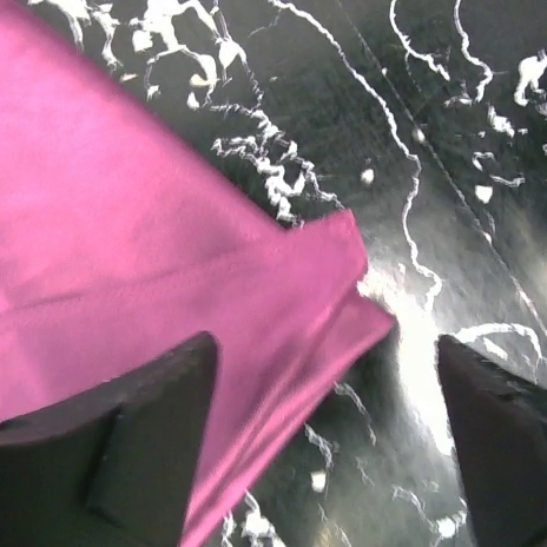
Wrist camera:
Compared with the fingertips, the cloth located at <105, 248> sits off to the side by 8.6 centimetres left.
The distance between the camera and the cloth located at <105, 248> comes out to 17.5 centimetres.
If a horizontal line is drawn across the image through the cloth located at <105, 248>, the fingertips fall below it.
